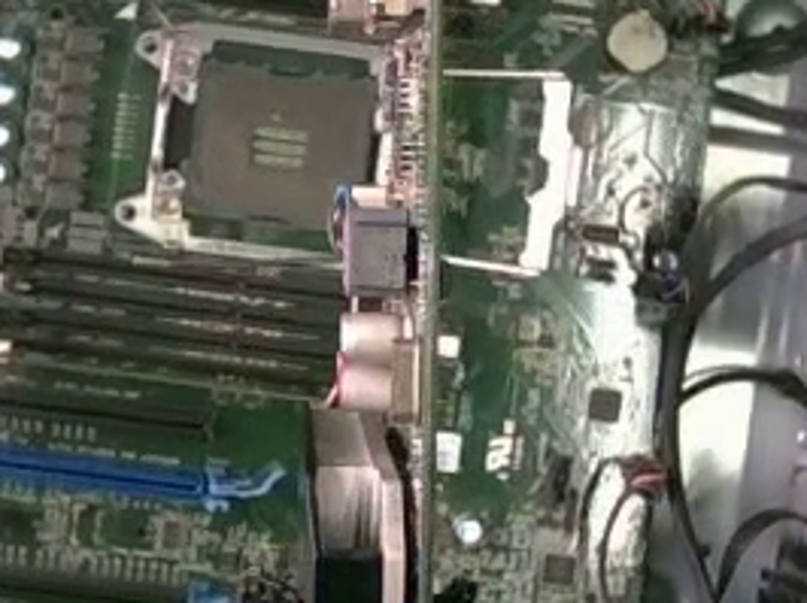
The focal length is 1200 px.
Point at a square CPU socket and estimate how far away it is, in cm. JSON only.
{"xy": [280, 140], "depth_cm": 39.7}
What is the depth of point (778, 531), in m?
0.414
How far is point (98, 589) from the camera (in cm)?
40.3
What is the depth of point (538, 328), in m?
0.403
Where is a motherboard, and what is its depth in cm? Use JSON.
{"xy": [89, 165], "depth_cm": 39.7}
